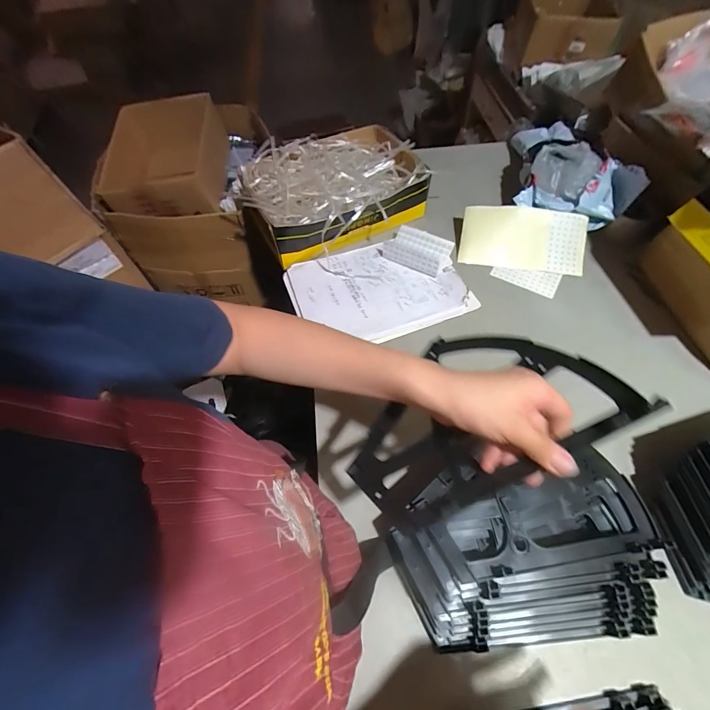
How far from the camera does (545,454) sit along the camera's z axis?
29.1cm

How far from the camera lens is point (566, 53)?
3.362 feet

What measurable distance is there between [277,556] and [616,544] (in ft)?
1.28

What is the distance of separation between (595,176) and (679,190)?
139mm

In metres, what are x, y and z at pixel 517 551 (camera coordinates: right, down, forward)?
(0.183, 0.221, 0.389)

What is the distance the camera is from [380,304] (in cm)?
65.5

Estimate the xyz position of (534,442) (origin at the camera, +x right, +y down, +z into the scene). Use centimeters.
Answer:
(14.9, 7.2, 28.9)

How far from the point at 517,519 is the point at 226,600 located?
13.47 inches

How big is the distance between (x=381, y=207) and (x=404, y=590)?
63.6 cm

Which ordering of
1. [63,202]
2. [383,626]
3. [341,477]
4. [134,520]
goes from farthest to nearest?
[63,202] > [341,477] > [383,626] > [134,520]

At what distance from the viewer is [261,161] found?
0.75 metres

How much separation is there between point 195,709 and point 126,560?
0.07 m

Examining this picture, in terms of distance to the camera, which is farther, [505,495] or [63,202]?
[63,202]

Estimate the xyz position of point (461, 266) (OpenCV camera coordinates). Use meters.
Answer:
(0.220, -0.184, 0.720)

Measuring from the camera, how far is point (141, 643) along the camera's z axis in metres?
0.15

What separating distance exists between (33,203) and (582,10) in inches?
69.05

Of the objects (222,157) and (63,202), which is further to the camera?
(222,157)

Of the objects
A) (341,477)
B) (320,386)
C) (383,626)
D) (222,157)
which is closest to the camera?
(320,386)

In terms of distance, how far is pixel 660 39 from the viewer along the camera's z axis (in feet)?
2.32

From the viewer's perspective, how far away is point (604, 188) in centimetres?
68.0

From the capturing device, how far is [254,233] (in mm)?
846

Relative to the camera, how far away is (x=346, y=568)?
1.179ft

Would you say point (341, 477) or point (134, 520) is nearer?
point (134, 520)
